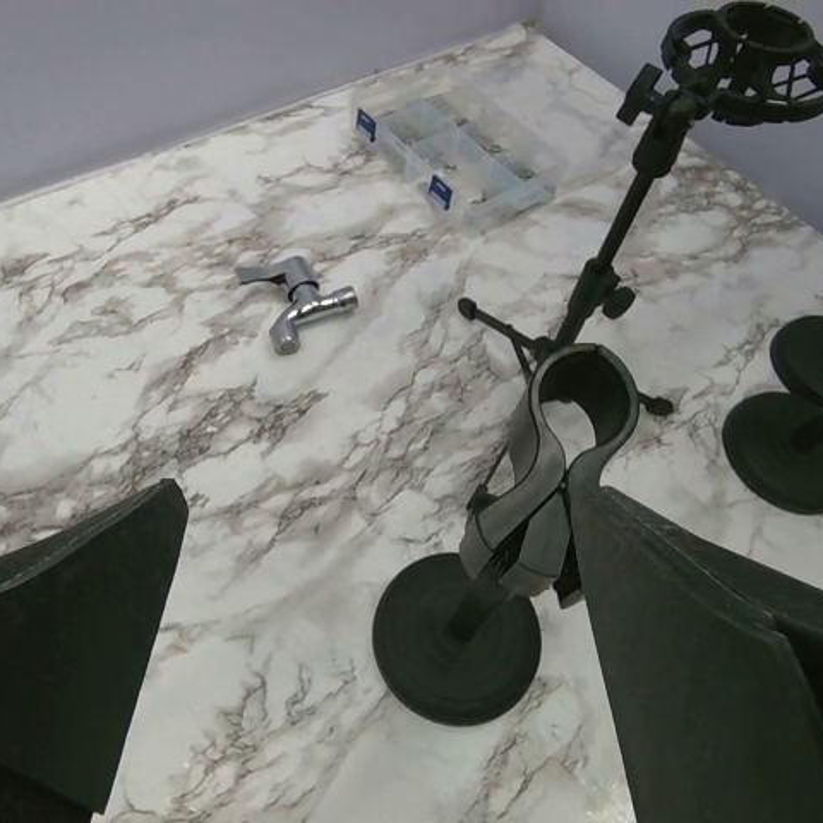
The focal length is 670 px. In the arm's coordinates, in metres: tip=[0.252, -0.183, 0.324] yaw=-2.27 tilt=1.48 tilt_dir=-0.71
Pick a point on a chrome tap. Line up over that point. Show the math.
Chrome tap: at (294, 273)
Spot straight below the gripper: (345, 741)
Offset right in the image ≈ -0.061 m
Offset up in the image ≈ 0.350 m
Image right, in the arm's axes = (cos(yaw), sin(yaw)) = (cos(-2.27), sin(-2.27)) = (-0.644, -0.765)
Image up, in the arm's axes = (-sin(yaw), cos(yaw)) = (0.765, -0.644)
Move = offset right × image right + offset up × image up = -0.061 × (-0.644, -0.765) + 0.350 × (0.765, -0.644) = (0.307, -0.179) m
New position = tip + move = (0.252, -0.183) + (0.307, -0.179) = (0.559, -0.362) m
Distance to move = √(0.307² + (-0.179)²) = 0.355 m
Lined up to begin with (within 0.02 m)? 0.355 ≥ 0.02, so no
